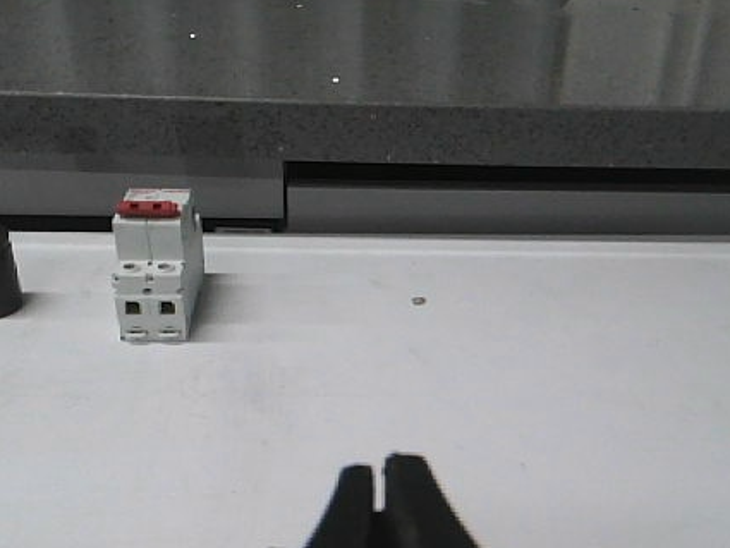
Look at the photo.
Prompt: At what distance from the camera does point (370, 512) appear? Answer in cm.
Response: about 9.6 cm

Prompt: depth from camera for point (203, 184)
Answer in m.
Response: about 0.571 m

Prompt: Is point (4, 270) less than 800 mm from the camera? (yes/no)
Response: yes

